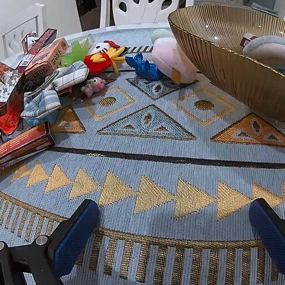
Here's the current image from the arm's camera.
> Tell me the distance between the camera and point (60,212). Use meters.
0.120 metres
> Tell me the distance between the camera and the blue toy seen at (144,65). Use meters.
0.187 metres
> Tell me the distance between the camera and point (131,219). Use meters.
0.110 metres
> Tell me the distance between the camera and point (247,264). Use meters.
0.076 metres
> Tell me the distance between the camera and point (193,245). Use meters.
0.093 metres
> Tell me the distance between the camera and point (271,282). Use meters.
0.062 metres
